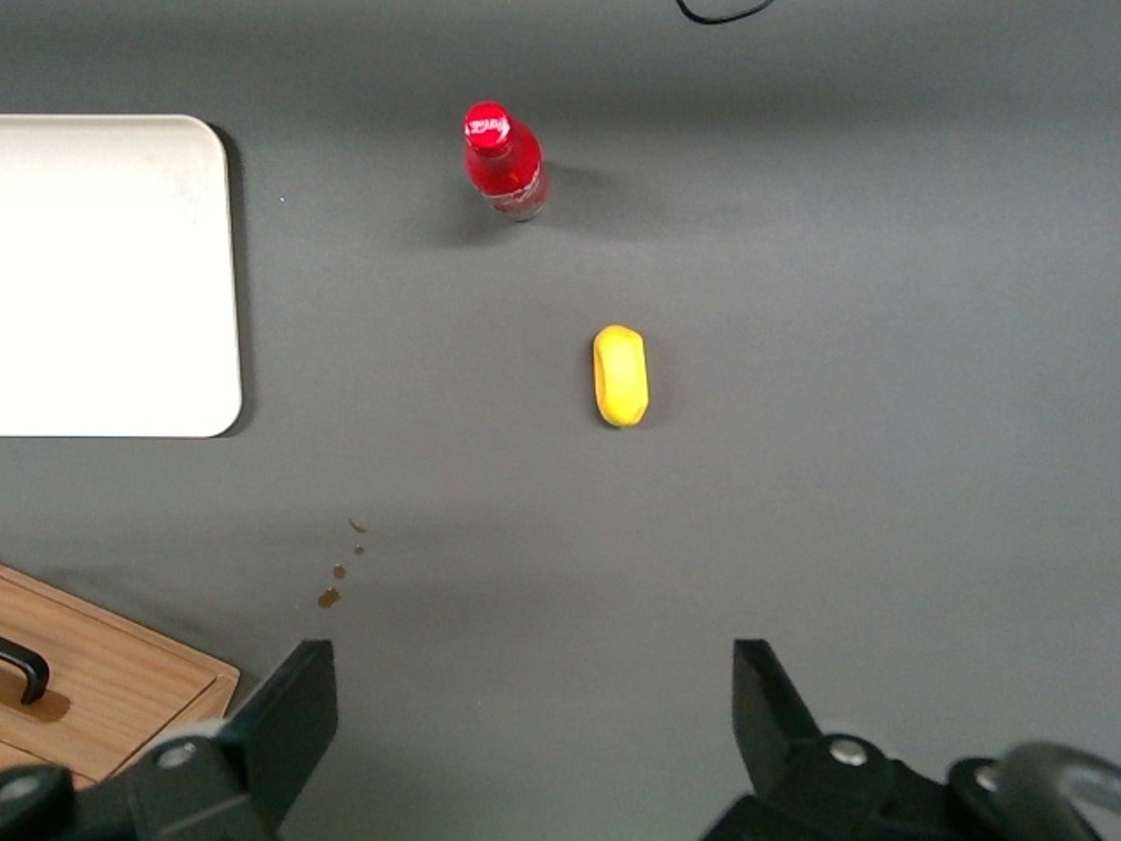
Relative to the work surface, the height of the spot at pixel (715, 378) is 0.0 inches.
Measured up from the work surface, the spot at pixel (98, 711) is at 4.5 inches.
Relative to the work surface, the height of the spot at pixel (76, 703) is 4.5 inches.
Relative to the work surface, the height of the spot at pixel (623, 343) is 1.6 inches.
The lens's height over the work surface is 22.8 inches.
